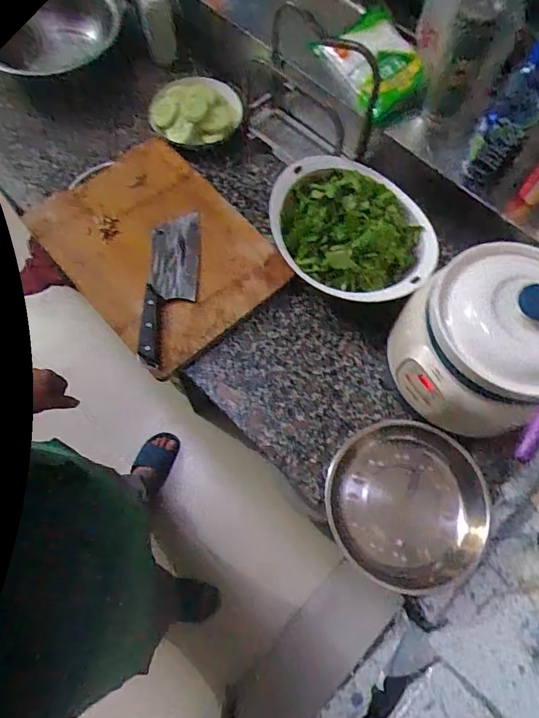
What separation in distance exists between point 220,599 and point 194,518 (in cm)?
23.7

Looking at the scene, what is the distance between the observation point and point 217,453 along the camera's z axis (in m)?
1.388

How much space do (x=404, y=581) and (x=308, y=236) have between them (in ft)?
1.667

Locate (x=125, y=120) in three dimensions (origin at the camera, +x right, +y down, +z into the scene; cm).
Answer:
(-27.8, -46.1, 89.0)

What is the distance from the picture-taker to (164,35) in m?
0.958

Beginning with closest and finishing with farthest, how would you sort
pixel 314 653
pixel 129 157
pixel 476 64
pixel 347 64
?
pixel 476 64 → pixel 347 64 → pixel 129 157 → pixel 314 653

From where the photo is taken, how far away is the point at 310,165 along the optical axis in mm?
752

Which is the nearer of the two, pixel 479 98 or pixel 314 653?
pixel 479 98

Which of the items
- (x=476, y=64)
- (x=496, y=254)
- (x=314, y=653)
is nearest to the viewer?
(x=496, y=254)

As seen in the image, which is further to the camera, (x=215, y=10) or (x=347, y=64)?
(x=215, y=10)

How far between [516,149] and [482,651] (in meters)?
0.706

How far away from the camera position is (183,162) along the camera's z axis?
854mm

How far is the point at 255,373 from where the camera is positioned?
73.8 centimetres

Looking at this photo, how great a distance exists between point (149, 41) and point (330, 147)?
491 millimetres

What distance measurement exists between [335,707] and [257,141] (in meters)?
0.909

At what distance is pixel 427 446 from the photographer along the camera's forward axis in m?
0.689

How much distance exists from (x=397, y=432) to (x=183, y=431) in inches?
33.00

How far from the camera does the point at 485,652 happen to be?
2.069ft

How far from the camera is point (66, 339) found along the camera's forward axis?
4.504 ft

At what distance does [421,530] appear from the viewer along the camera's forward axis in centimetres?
66.8

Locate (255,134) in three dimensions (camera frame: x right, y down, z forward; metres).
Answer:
(-0.027, -0.423, 0.867)

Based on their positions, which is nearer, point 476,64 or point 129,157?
point 476,64

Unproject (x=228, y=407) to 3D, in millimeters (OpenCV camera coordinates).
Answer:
(-64, 76, 715)
